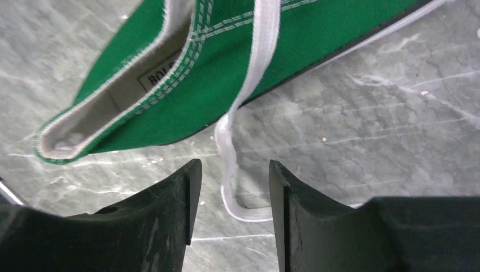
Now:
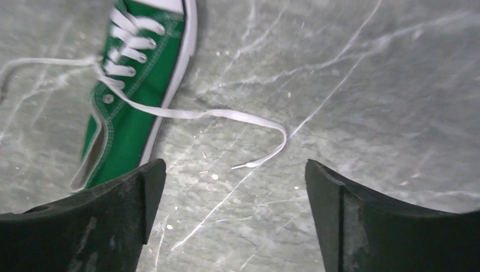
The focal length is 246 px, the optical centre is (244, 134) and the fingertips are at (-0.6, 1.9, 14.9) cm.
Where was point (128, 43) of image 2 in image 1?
out of view
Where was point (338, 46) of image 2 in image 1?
out of view
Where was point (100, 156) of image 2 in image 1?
[140, 99]
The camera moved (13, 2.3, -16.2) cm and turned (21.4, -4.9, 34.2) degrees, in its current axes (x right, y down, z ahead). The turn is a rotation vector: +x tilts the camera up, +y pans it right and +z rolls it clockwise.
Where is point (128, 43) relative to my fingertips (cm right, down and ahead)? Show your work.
In image 1: out of view, so can't triangulate
Depth ≈ 23.8 cm
Right of the camera = (x − centre x) × depth / focal length = (128 − 244) × 23.8 / 246 = -11.2 cm
Down from the camera = (y − centre y) × depth / focal length = (43 − 134) × 23.8 / 246 = -8.8 cm
From the fingertips = (right, down, depth) − fingertips = (-11.2, -8.8, 23.8) − (-0.6, 1.9, 14.9) = (-10.6, -10.7, 8.9) cm
Would the fingertips close on that exact spot? no
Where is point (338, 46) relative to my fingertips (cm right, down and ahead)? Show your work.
In image 1: out of view, so can't triangulate
Depth ≈ 26.2 cm
Right of the camera = (x − centre x) × depth / focal length = (338 − 244) × 26.2 / 246 = 10.0 cm
Down from the camera = (y − centre y) × depth / focal length = (46 − 134) × 26.2 / 246 = -9.4 cm
From the fingertips = (right, down, depth) − fingertips = (10.0, -9.4, 26.2) − (-0.6, 1.9, 14.9) = (10.6, -11.3, 11.3) cm
Would the fingertips close on that exact spot? no
